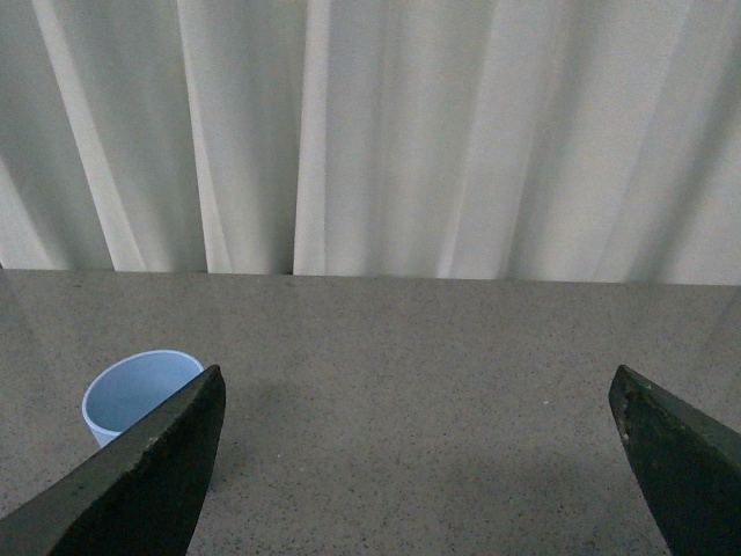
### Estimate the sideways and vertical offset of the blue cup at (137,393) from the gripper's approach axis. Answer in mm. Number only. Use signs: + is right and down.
-182, 172

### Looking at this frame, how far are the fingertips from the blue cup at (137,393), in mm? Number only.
308

